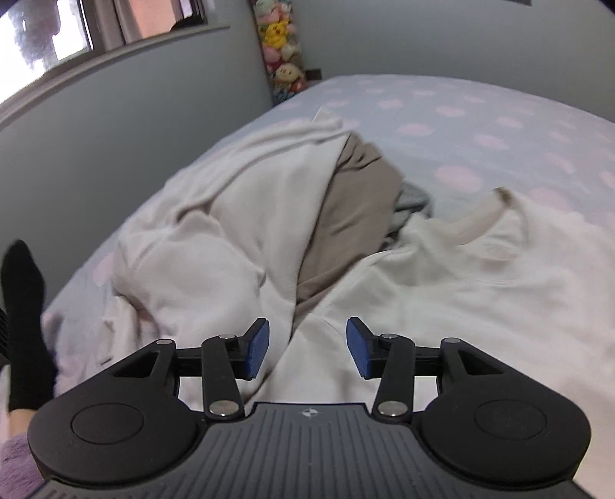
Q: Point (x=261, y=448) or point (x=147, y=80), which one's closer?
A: Point (x=261, y=448) is nearer.
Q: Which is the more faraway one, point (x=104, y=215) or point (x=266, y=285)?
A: Point (x=104, y=215) is more distant.
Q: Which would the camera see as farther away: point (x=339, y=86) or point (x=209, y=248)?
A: My answer is point (x=339, y=86).
